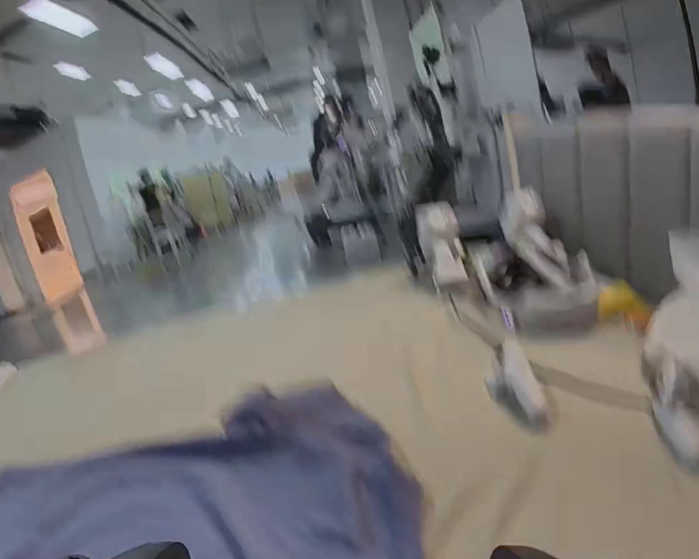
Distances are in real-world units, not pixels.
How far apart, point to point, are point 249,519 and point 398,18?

6.60 m

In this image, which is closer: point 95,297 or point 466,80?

Point 466,80

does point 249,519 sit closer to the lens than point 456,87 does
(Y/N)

Y

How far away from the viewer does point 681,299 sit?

0.49 m

